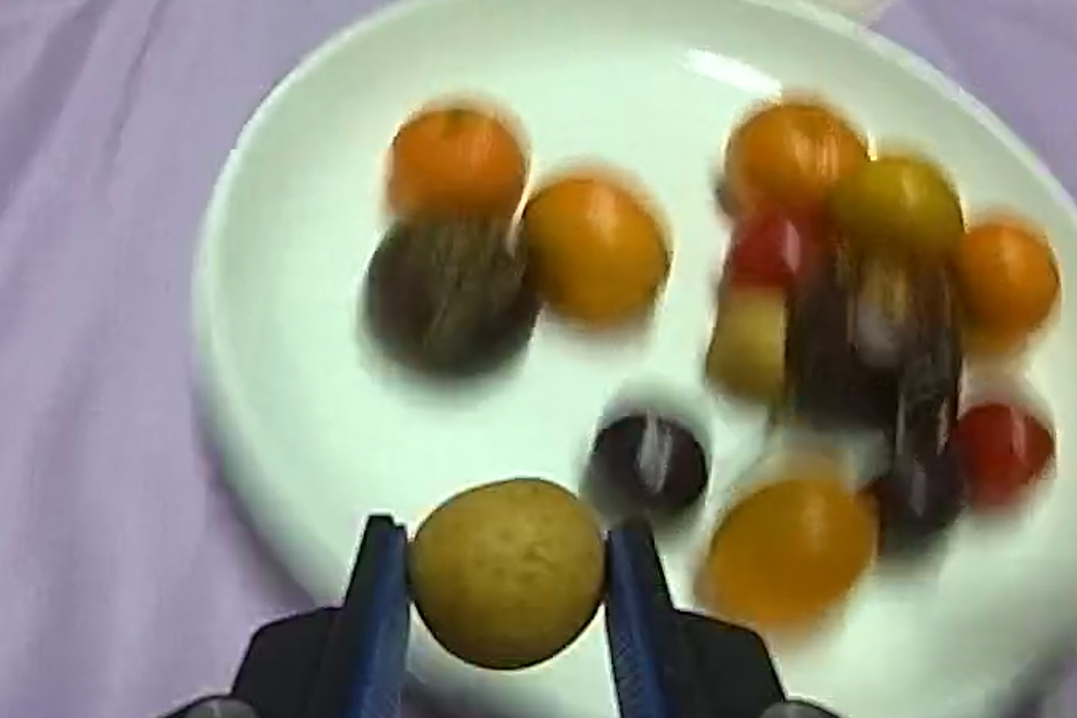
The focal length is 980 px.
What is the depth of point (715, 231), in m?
0.283
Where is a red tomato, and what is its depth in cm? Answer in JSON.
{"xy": [1009, 450], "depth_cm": 21.1}
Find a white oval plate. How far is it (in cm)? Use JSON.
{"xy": [639, 70], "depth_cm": 31.8}
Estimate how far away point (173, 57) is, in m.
0.314
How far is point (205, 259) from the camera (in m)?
0.217
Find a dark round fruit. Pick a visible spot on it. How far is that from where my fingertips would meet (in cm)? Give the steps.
Where the fingertips would meet: at (498, 549), depth ≈ 13.1 cm
Dark round fruit: at (647, 458), depth ≈ 20.3 cm
Forward = object depth − fingertip depth = 20.3 − 13.1 = 7.2 cm
Right of the fingertips ≈ 3.1 cm
Down from the fingertips ≈ 0.0 cm
Straight-line distance = √(forward² + right² + down²) = √(7.2² + 3.1² + 0.0²) = 7.8 cm
